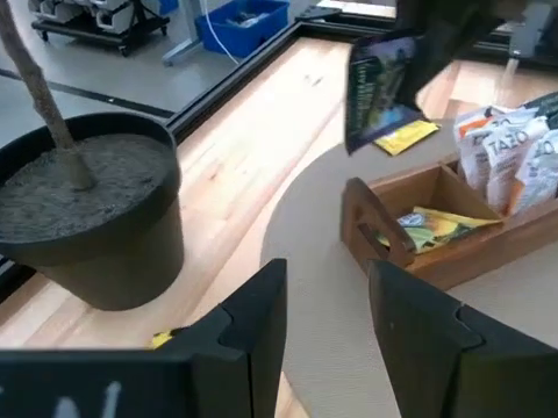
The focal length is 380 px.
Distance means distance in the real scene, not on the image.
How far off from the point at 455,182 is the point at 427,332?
0.747 ft

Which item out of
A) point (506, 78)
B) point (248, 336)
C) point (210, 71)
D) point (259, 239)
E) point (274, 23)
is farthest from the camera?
point (274, 23)

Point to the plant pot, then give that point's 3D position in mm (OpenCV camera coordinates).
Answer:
(78, 215), at (-115, 4, 221)

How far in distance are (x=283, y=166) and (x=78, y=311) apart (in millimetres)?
211

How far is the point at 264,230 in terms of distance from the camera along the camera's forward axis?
0.314 metres

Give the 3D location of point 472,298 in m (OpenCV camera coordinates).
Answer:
(0.134, 0.062, 0.253)

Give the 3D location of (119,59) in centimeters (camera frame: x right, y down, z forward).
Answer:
(-111.4, -104.5, 267.8)

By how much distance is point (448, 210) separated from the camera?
0.282 metres

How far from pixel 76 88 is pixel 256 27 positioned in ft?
3.973

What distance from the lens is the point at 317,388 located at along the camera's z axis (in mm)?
221

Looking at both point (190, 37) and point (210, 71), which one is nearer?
point (210, 71)

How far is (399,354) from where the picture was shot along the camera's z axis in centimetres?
8.2

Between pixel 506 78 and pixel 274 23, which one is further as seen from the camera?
pixel 274 23

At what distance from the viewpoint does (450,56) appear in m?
0.220

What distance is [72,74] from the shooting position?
255.8cm

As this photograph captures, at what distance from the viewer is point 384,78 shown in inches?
8.74

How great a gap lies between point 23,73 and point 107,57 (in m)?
2.933

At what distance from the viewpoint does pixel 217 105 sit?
45.5 centimetres
